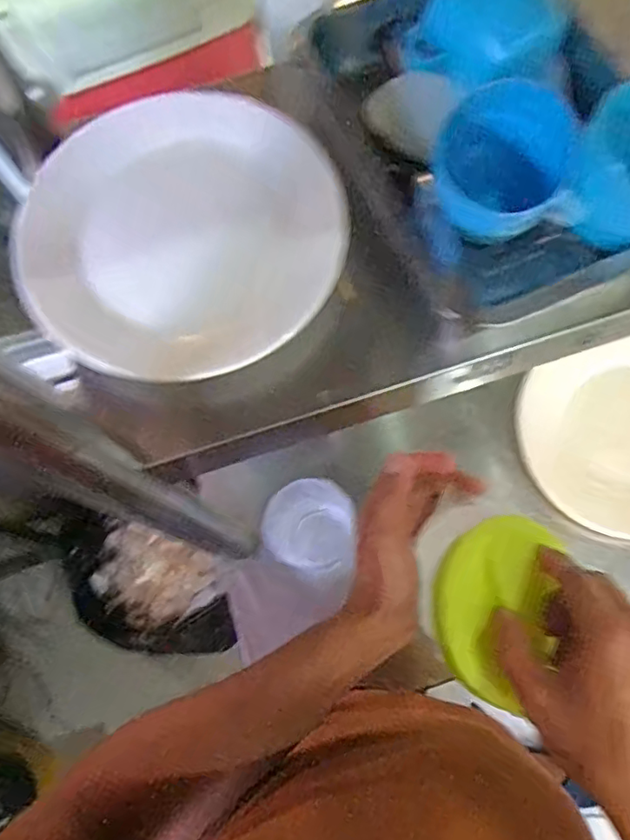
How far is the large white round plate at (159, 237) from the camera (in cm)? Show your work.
Endpoints: (10, 231), (351, 231)
Real size: about 21.5 cm
Size in pixels = 351 - 10 = 341 px
Focal length: about 580 px
Distance from the camera = focal length * real size / size in pixels = 580 * 21.5 / 341 = 36.6 cm
